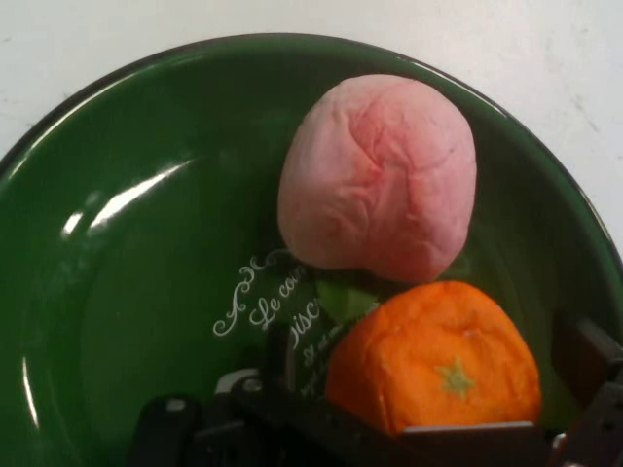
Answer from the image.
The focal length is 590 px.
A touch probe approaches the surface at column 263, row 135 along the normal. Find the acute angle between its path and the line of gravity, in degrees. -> 27
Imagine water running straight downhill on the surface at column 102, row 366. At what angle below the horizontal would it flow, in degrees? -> 4
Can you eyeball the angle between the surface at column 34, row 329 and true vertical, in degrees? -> 49
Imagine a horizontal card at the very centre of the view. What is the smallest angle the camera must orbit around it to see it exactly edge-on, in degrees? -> 63
